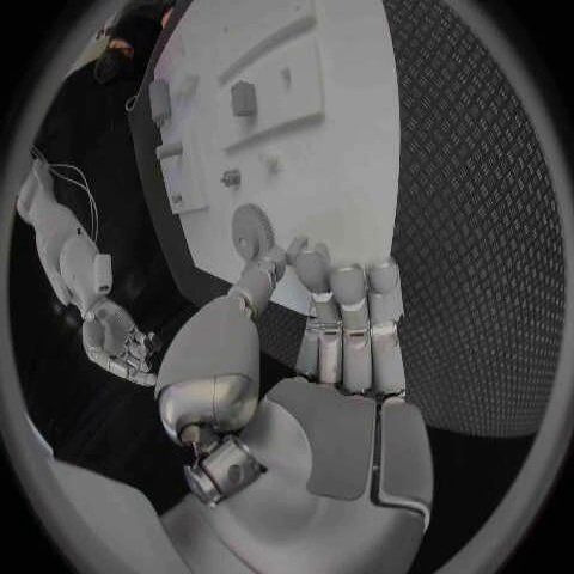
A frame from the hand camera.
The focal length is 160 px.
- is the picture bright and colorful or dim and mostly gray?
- dim and mostly gray
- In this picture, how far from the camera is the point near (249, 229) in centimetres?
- Looking through the camera, the point near (249, 229) is about 16.4 centimeters away.
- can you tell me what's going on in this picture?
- a fisheye view from a robot's wrist shows its metallic hand reaching over a white table with some small parts on it, while another robot hand hangs off to the left.
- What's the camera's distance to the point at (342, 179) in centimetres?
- In this image, the depth of the point at (342, 179) is roughly 10.5 centimeters.
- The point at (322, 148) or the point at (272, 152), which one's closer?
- Of the point at (322, 148) and the point at (272, 152), the one nearer the lens is the point at (322, 148).
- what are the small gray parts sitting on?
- a white table
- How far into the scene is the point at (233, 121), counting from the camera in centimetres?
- The range from the camera to the point at (233, 121) is 11.8 centimeters.
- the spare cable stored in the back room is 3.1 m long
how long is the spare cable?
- 3.1 m
